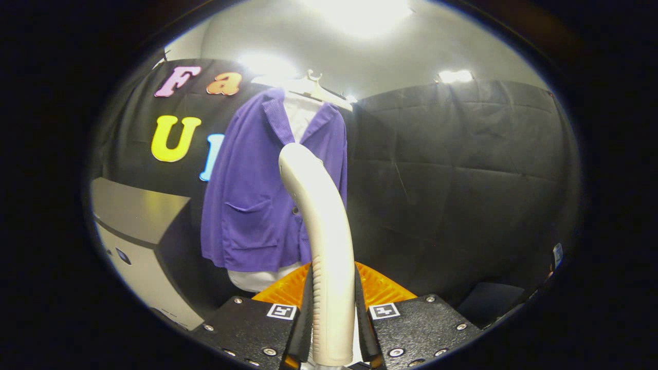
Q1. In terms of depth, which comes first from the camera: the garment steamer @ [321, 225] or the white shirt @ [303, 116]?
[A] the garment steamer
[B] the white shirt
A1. A

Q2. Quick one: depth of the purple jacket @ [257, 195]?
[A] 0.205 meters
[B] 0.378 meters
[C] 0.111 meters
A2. B

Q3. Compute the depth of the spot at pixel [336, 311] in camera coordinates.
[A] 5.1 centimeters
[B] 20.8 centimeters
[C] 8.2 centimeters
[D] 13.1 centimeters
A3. C

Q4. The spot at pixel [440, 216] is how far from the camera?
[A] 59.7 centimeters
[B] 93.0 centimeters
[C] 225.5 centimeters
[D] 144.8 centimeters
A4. A

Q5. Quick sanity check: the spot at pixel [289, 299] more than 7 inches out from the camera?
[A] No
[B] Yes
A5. A

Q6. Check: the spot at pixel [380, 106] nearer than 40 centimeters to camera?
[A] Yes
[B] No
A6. B

